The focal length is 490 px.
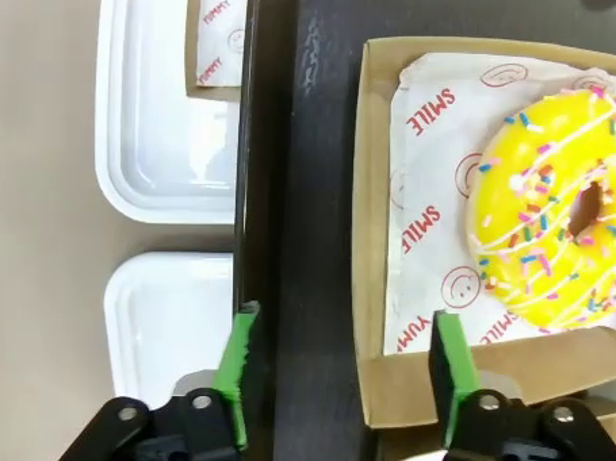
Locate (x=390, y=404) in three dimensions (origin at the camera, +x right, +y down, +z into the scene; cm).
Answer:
(3.1, 6.6, 17.6)

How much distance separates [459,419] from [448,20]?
0.140 meters

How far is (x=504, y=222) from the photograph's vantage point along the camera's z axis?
0.152m

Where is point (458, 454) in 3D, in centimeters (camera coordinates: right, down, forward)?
(2.9, 4.4, 8.6)

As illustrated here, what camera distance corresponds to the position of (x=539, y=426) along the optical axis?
0.094m

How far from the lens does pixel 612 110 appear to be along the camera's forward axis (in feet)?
0.477

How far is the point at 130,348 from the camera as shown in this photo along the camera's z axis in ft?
1.252

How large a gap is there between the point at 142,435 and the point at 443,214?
0.404 feet

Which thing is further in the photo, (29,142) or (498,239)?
(29,142)

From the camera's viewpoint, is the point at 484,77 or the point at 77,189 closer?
the point at 484,77

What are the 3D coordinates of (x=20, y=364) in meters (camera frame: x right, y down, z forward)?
(-0.270, 0.126, 0.394)

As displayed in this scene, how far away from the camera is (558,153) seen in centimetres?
14.6

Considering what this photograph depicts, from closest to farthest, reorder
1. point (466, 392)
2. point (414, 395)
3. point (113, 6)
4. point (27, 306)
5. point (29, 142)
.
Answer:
point (466, 392) → point (414, 395) → point (113, 6) → point (29, 142) → point (27, 306)

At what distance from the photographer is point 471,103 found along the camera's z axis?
6.16 inches

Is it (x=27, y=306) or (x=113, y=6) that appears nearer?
(x=113, y=6)

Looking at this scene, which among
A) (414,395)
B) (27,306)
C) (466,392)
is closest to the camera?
(466,392)

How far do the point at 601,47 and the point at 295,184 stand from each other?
0.472ft

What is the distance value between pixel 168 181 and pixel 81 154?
0.078 metres

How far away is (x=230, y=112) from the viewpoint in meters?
0.354

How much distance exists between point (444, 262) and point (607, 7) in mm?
135

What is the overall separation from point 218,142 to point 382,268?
22.3 centimetres

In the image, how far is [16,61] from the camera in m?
0.331

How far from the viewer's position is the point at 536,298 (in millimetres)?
161
